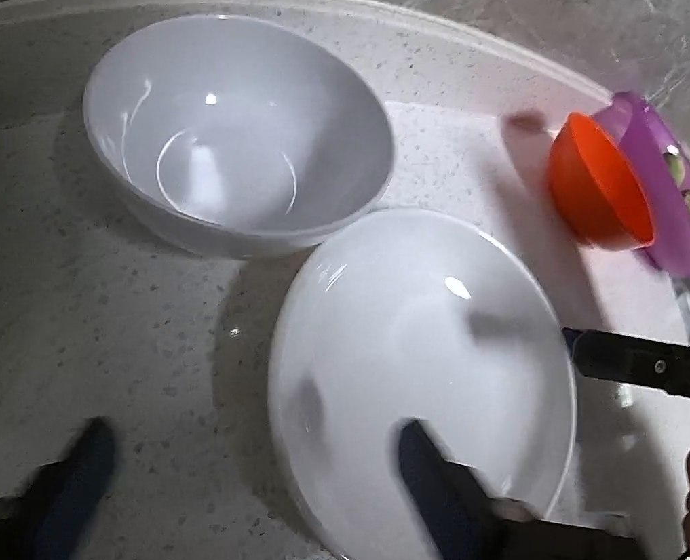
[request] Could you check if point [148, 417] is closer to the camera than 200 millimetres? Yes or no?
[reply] yes
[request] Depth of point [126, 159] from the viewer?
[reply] 136 millimetres
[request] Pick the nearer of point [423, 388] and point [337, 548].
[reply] point [337, 548]
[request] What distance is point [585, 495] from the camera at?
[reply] 194 millimetres
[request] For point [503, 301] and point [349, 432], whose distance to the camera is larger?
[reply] point [503, 301]
